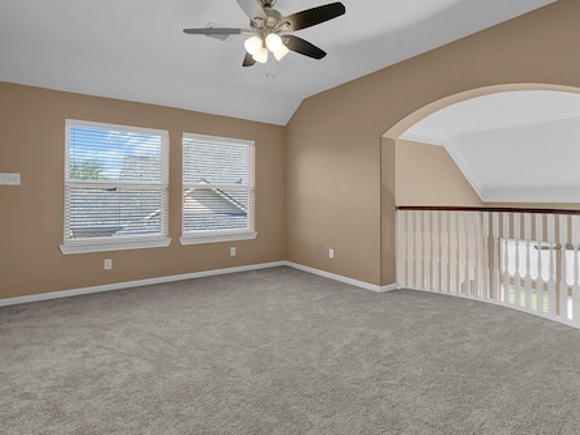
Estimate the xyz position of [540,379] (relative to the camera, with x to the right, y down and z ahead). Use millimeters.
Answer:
(1547, 995, 2274)

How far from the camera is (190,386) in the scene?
2.20m

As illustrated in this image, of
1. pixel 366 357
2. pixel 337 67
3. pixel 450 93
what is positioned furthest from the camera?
pixel 337 67

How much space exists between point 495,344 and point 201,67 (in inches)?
156

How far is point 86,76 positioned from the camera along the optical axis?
391 cm

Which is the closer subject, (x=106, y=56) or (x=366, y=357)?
(x=366, y=357)

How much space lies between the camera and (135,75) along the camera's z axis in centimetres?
408

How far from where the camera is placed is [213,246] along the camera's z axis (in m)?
5.17

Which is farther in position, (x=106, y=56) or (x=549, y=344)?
(x=106, y=56)

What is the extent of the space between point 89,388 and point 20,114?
3.14 metres

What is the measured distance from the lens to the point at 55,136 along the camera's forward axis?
157 inches

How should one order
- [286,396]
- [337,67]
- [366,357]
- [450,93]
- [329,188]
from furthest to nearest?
1. [329,188]
2. [337,67]
3. [450,93]
4. [366,357]
5. [286,396]

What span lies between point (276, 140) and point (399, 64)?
2.33 meters

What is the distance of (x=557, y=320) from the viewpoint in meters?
3.27

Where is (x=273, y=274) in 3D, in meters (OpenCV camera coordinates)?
(-0.23, 0.81, 5.17)

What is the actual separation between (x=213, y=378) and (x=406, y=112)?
10.4 feet

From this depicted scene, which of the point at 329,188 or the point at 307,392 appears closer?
the point at 307,392

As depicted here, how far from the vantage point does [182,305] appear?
379 centimetres

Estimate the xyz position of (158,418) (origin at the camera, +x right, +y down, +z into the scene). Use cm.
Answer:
(-67, 102, 188)

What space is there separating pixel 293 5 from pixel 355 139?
6.48 ft

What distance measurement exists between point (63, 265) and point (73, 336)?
4.72ft

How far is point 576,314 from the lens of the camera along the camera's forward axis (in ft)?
10.0

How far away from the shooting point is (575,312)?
307 centimetres
